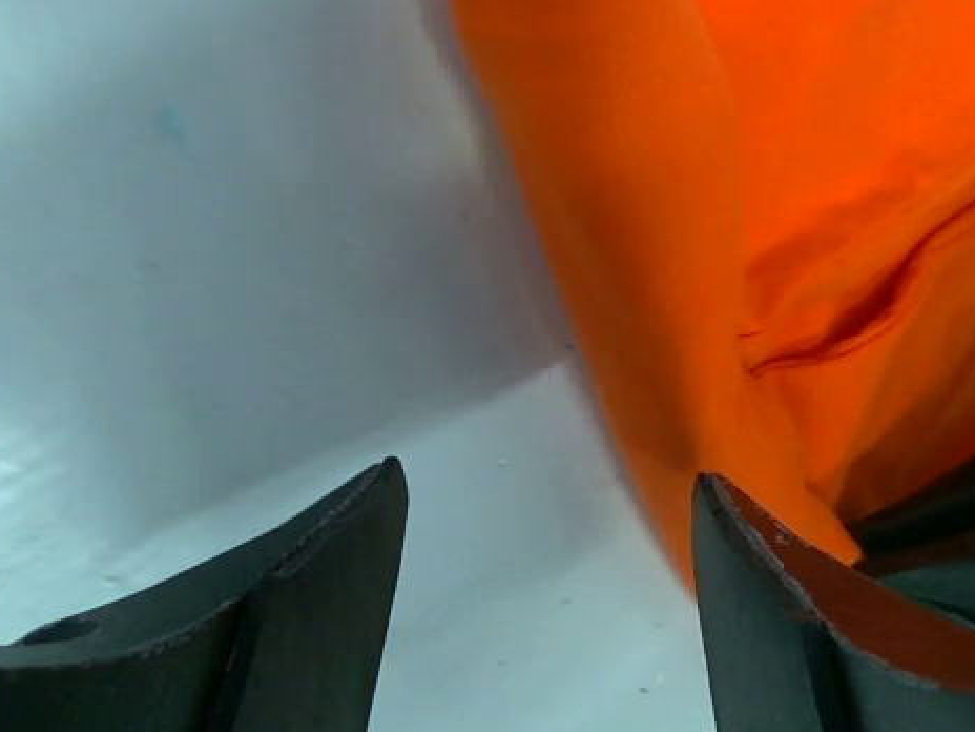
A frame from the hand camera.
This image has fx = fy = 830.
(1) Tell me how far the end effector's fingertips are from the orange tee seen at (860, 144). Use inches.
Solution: 4.6in.
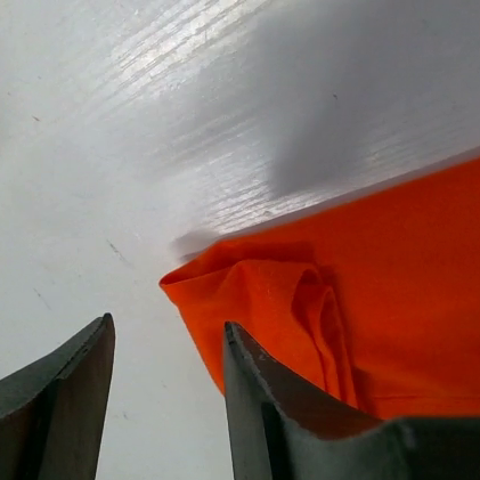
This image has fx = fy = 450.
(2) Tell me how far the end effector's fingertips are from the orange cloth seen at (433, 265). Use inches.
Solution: 4.1in.
